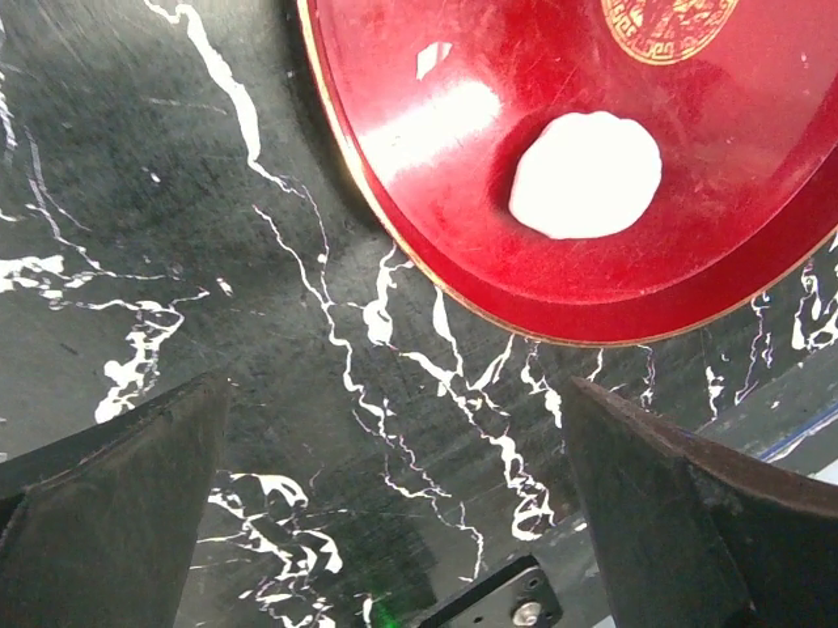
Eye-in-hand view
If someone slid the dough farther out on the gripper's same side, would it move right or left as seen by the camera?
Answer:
right
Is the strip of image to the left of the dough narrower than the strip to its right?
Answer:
no
